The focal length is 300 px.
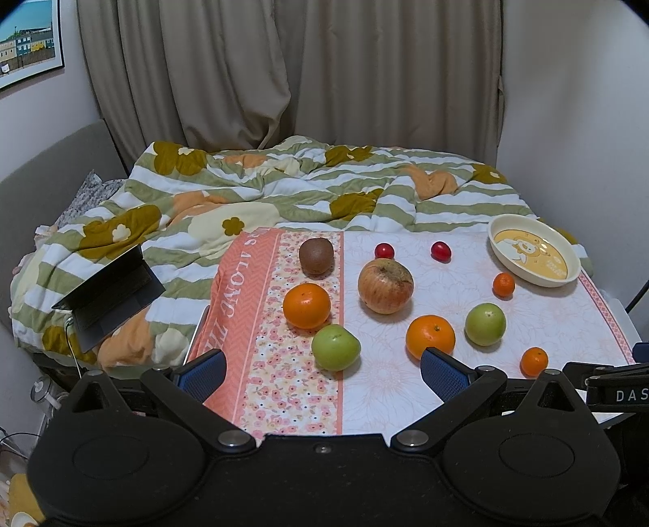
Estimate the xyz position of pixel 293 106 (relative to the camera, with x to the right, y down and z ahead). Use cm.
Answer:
(-15.4, -88.7, 133.5)

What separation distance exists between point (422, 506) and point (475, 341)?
344 millimetres

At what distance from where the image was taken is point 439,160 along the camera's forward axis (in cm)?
126.3

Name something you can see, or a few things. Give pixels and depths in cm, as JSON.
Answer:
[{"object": "big reddish apple", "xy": [385, 286], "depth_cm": 35.6}, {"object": "brown kiwi", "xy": [315, 256], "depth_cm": 44.2}, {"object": "striped flowered quilt", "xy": [284, 195], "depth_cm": 104.3}, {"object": "half-open dark laptop", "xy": [110, 296], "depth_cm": 70.4}]

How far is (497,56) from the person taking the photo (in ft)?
3.318

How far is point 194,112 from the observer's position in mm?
1233

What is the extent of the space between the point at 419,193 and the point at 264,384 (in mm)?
888

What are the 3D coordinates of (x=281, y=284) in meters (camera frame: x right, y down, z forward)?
(-0.064, 0.002, 0.446)

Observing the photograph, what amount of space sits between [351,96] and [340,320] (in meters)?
1.368

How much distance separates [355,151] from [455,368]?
1.416m

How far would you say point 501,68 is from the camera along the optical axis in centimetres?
105.1

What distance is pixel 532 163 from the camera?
104.7 cm

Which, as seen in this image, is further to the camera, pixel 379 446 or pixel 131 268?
pixel 131 268

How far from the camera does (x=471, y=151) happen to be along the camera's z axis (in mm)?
1475

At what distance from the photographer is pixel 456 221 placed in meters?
0.901

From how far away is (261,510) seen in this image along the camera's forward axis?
0.041 m

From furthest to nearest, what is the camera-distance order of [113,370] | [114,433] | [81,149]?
[81,149], [113,370], [114,433]

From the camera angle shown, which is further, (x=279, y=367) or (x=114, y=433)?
(x=279, y=367)
